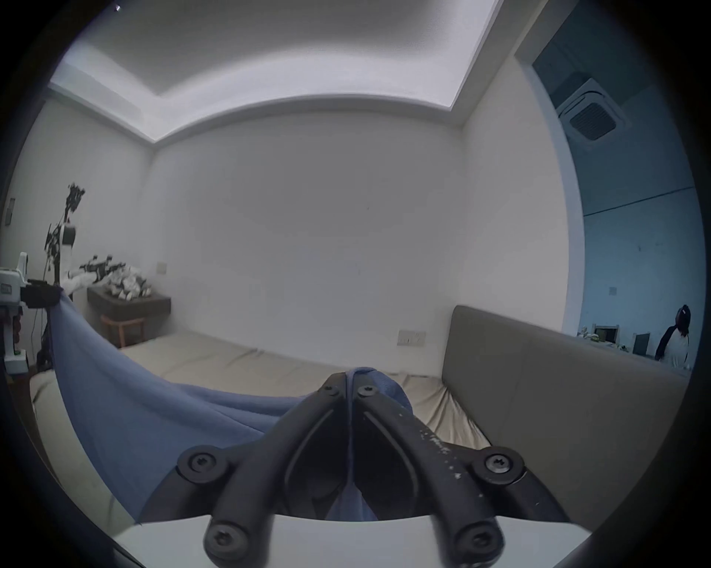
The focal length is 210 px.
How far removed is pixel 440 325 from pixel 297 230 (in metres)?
1.123

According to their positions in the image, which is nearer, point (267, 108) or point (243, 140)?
point (267, 108)

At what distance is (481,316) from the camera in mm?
890

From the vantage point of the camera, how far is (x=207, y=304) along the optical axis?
1.368 m

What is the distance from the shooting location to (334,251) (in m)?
1.310

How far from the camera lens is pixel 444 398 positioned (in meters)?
0.993

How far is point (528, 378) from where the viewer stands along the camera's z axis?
47.2 centimetres

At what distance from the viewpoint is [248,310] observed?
4.430 feet

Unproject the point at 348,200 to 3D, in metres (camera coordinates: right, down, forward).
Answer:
(-0.046, -0.544, 1.296)

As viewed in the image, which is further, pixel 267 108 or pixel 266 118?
pixel 266 118

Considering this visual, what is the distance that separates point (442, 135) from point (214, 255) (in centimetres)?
195.3

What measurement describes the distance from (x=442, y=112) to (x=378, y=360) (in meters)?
1.831

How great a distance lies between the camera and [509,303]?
0.755 metres

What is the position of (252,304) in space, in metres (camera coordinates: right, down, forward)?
(-0.715, 0.141, 1.347)

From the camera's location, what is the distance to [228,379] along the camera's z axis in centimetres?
89.2

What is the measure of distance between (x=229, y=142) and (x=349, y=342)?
6.267 feet

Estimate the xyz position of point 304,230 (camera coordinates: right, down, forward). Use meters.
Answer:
(-0.330, -0.353, 1.315)

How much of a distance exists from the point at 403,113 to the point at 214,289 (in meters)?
1.951

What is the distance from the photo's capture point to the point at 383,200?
50.59 inches

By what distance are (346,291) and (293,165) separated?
3.205 feet
